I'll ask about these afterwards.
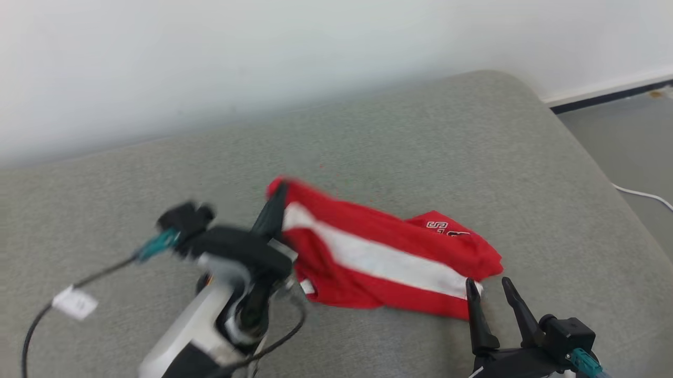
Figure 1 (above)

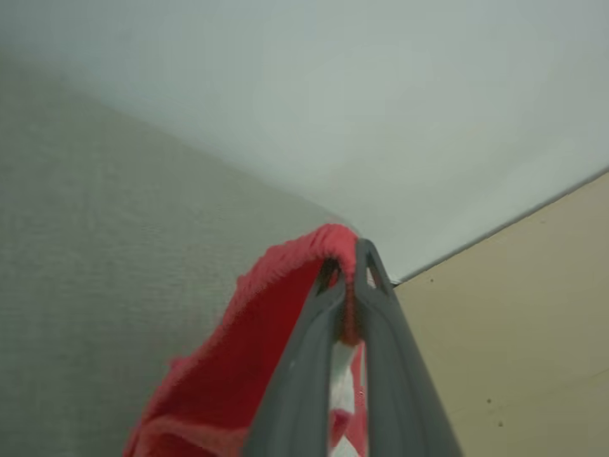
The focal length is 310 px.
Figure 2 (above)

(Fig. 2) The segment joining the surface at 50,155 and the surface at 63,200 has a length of 4 cm.
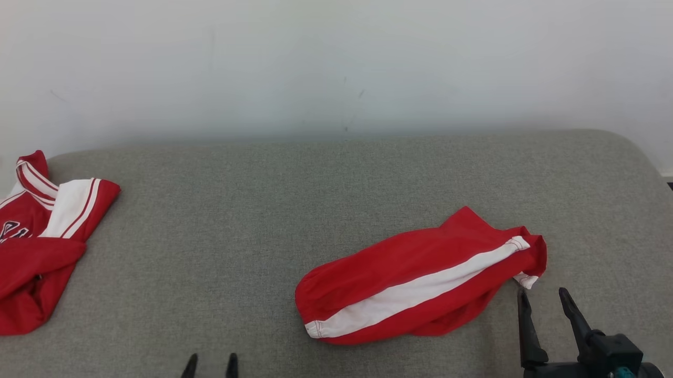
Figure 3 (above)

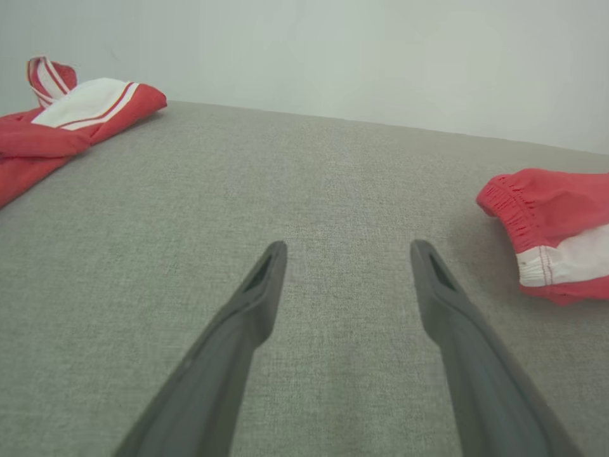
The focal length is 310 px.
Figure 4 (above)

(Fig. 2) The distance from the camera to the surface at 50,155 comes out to 25 cm.
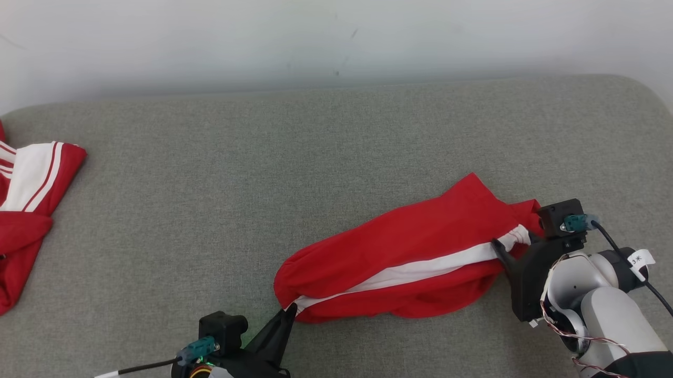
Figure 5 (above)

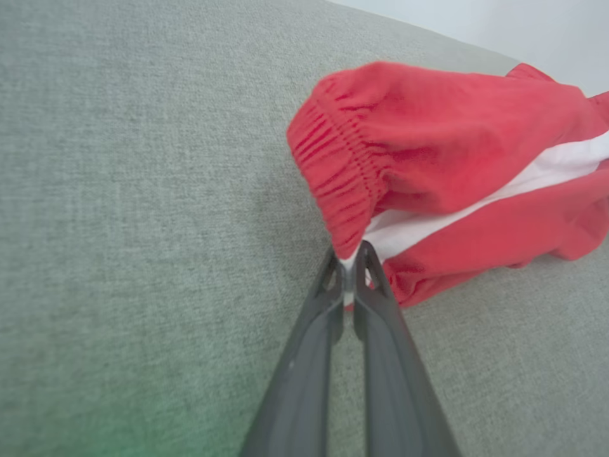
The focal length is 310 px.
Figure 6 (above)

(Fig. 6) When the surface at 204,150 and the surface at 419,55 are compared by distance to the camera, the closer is the surface at 204,150.
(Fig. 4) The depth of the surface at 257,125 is 41 cm.
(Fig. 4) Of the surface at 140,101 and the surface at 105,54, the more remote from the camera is the surface at 105,54.
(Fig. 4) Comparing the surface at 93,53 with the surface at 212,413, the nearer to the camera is the surface at 212,413.
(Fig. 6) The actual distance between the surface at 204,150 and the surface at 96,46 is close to 8 cm.
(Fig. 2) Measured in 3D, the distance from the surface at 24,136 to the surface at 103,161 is 5 cm.
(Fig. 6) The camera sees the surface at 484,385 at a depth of 12 cm.
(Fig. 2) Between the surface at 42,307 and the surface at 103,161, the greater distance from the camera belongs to the surface at 103,161.
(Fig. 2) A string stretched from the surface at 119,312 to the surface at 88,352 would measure 3 cm.
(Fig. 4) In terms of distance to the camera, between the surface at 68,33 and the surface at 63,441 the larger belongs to the surface at 68,33.
